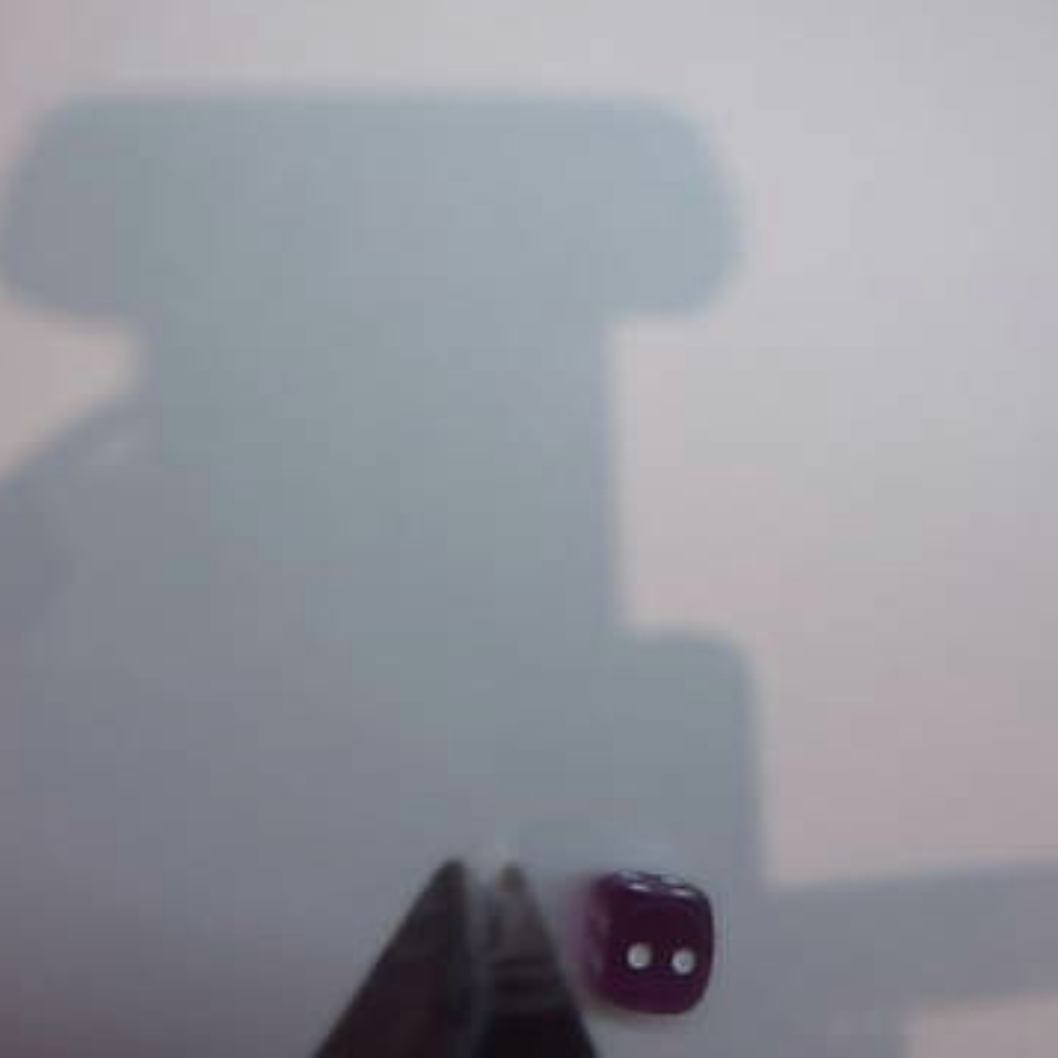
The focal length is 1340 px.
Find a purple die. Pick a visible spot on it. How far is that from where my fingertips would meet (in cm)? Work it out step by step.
Where the fingertips would meet: at (480, 867), depth ≈ 9.6 cm
Purple die: at (653, 923), depth ≈ 14.8 cm
Ahead = object depth − fingertip depth = 14.8 − 9.6 = 5.2 cm
Right of the fingertips ≈ 1.4 cm
Down from the fingertips ≈ 2.6 cm
Distance = √(ahead² + right² + down²) = √(5.2² + 1.4² + 2.6²) = 6.0 cm
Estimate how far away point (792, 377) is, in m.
0.172
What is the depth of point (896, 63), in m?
0.180
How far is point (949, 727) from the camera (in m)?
0.170
